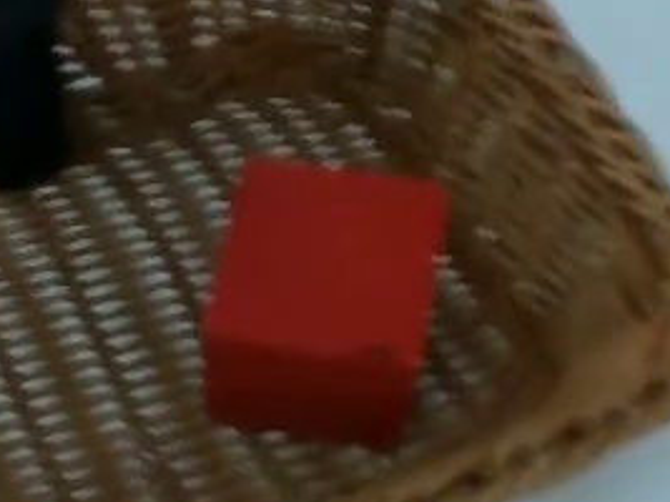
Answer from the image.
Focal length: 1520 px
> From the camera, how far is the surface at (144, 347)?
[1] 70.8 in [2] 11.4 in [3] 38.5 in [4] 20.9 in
[4]
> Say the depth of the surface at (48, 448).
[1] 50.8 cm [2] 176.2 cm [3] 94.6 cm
[1]
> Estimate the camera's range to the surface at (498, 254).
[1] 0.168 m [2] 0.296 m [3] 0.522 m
[3]
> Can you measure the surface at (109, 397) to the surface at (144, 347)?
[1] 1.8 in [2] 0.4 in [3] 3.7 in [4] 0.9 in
[4]
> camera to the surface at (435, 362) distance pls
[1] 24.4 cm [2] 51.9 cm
[2]
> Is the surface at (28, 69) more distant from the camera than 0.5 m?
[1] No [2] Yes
[1]
